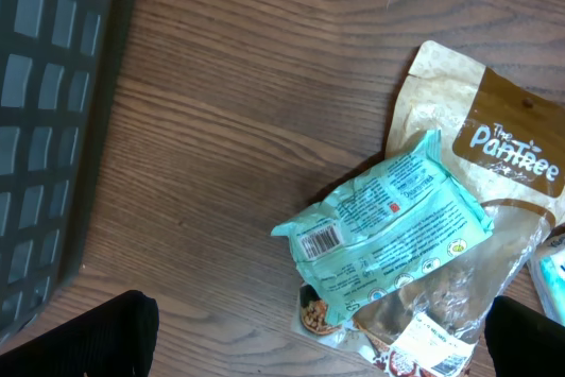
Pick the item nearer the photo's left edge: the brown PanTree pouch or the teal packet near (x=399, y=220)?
the teal packet

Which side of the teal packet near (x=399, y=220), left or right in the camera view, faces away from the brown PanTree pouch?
left

